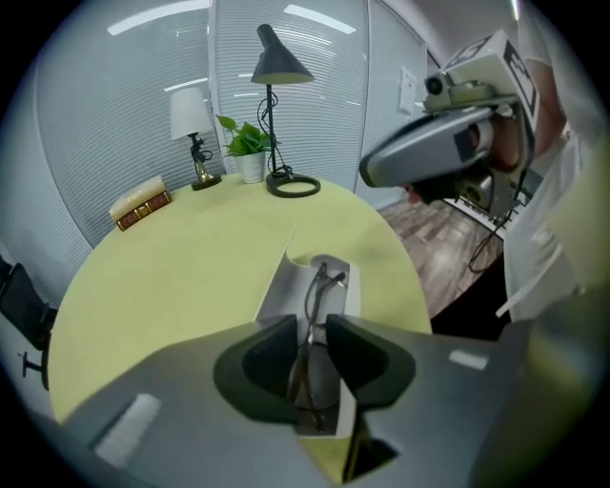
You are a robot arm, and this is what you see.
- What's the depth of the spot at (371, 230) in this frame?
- Close to 24.7 centimetres.
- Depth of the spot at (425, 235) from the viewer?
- The spot at (425, 235) sits about 134.6 centimetres away.
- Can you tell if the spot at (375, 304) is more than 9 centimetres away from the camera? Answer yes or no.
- Yes.
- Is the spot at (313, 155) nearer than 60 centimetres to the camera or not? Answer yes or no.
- No.
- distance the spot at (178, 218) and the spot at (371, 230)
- roughly 46.0 centimetres
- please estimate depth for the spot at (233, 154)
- About 36.4 centimetres.
